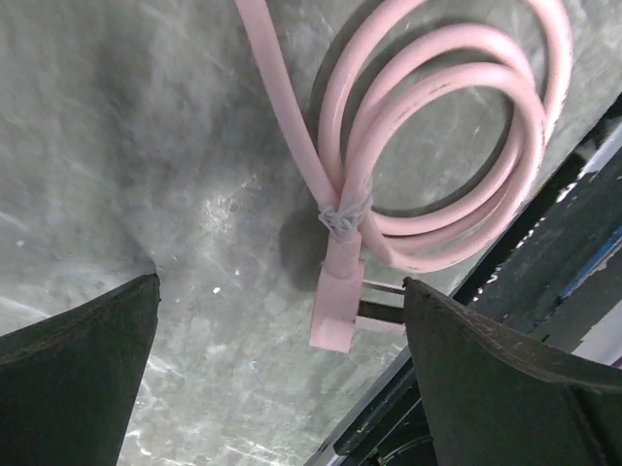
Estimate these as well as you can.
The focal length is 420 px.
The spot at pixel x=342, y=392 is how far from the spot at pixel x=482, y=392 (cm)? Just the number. 16.4
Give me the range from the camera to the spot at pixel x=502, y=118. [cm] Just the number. 16.5
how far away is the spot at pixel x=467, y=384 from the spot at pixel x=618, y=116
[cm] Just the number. 16.3
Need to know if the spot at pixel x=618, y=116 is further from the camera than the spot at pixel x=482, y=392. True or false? True.
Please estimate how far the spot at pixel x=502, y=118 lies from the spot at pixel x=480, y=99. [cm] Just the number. 1.6
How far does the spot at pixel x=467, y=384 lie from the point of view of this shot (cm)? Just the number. 9.3
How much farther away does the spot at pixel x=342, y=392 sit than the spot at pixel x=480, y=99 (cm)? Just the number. 8.1
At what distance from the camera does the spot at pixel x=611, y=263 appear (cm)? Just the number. 24.2
